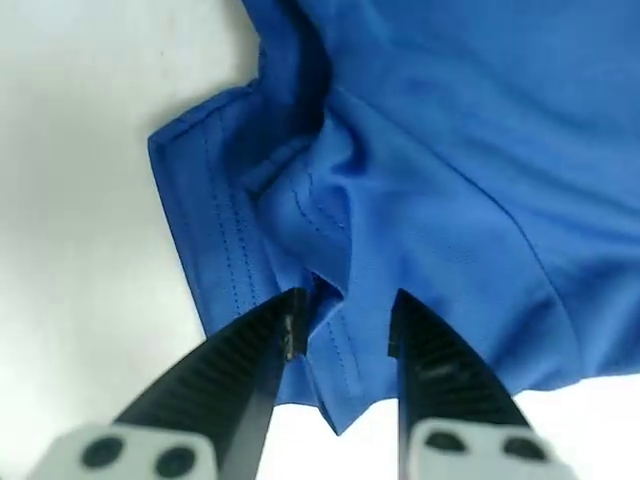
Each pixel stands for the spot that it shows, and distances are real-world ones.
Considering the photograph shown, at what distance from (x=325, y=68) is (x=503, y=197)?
7.2 cm

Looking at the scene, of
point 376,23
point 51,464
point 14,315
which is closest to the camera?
point 51,464

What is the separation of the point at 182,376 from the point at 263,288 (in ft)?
0.221

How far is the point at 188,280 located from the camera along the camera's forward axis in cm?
15.9

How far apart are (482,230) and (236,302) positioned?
0.090 m

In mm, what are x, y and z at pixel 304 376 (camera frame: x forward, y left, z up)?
(170, 10, -51)

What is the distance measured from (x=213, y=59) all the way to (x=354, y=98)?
0.043 m

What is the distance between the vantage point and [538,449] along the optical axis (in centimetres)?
7.5

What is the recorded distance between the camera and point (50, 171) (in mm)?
144

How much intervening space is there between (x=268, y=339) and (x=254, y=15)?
90mm

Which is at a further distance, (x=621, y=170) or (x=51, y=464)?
(x=621, y=170)

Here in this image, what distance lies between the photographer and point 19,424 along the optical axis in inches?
7.05

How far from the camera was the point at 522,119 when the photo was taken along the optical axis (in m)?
0.145

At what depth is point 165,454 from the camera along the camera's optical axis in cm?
7.3

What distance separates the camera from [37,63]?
0.133 m

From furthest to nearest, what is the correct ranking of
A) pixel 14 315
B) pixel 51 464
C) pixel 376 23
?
1. pixel 14 315
2. pixel 376 23
3. pixel 51 464

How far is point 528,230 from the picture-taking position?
0.157 meters

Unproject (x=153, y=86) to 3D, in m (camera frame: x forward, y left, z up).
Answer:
(0.137, 0.054, 0.047)

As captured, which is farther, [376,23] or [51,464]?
[376,23]

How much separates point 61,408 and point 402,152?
16.2 cm

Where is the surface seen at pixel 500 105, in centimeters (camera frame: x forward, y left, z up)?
(14.3, -5.3, 4.3)

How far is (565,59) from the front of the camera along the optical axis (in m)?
0.141

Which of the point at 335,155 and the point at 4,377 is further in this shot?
the point at 4,377
